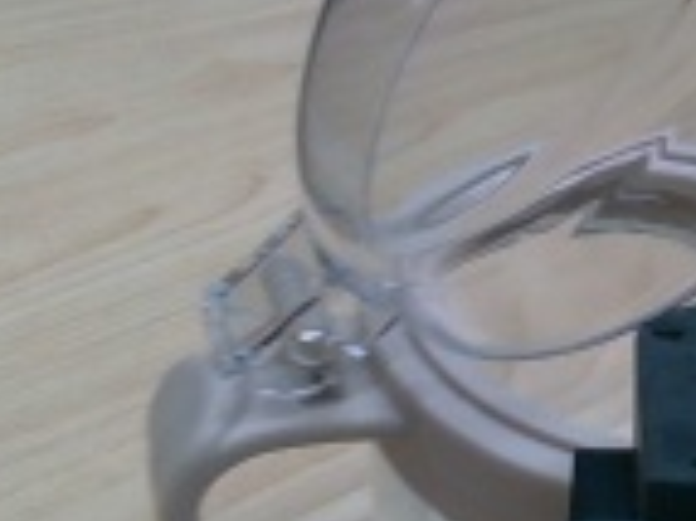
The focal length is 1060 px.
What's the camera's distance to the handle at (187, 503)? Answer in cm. Roughly 13.5 centimetres.
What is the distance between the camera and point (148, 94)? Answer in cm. 38.1 centimetres from the camera.
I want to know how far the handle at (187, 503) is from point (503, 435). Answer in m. 0.041 metres
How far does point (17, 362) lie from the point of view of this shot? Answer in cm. It's roughly 27.4 centimetres from the lens.
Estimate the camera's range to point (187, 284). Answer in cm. I'd say 29.6 centimetres.
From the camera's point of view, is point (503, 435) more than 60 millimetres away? Yes.
